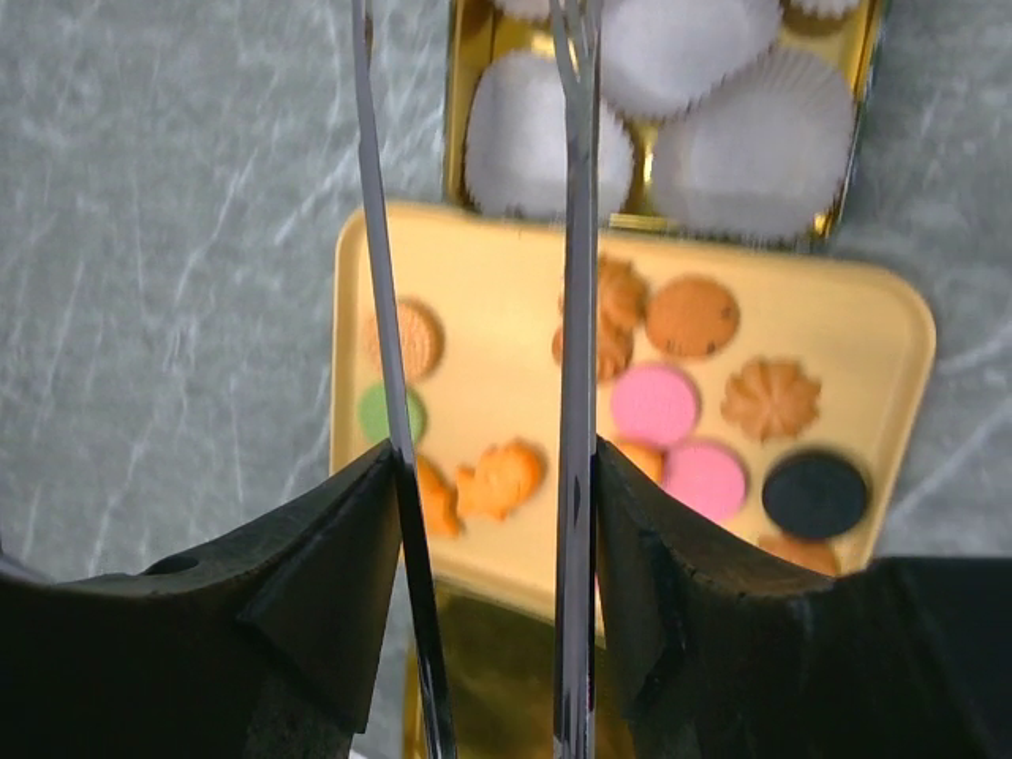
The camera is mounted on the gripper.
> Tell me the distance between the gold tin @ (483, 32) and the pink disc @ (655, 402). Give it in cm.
approx 19.8 cm
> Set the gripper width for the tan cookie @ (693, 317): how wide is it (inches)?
That'd be about 1.7 in.
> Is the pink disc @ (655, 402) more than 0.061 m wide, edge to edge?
no
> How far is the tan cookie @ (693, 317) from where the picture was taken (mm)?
About 299 mm from the camera.
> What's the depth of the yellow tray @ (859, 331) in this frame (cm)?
Close to 28.0 cm.
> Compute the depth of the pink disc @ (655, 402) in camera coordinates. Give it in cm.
Estimated at 31.7 cm.
